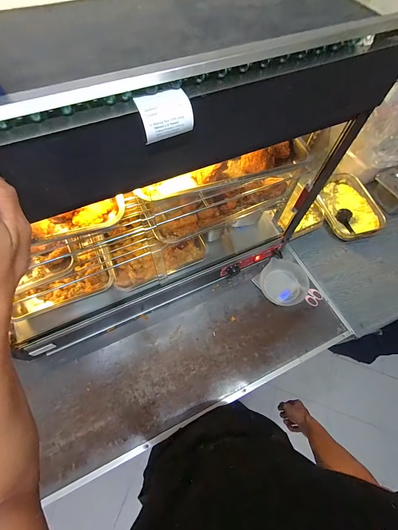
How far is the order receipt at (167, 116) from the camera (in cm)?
27.8
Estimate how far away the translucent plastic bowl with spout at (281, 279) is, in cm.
83.6
